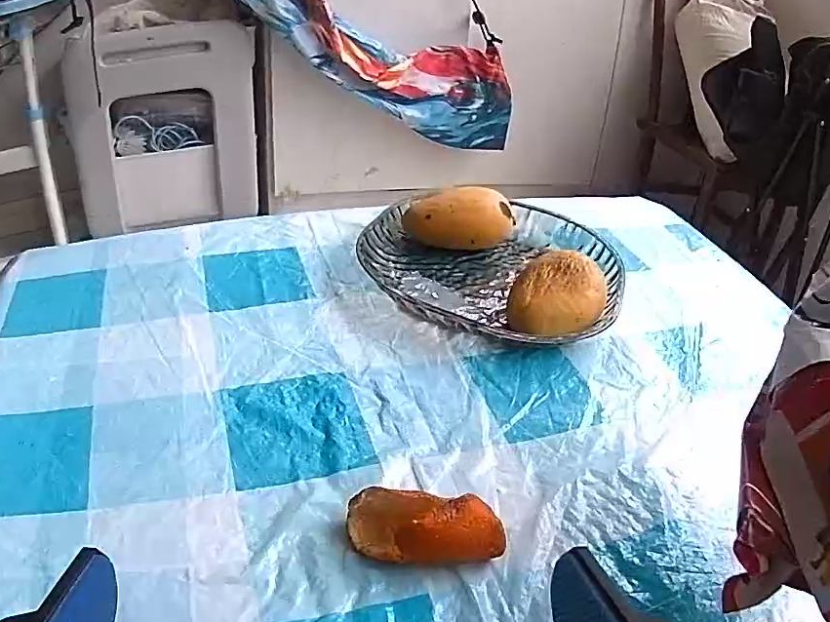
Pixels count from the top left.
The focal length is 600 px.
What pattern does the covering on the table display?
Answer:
Blue and white checks
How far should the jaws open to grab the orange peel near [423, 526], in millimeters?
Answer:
23 millimeters
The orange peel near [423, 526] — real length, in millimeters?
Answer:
52 millimeters
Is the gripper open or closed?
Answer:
The gripper is open, with its two fingers spread widely apart.
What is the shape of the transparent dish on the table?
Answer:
A shallow oval
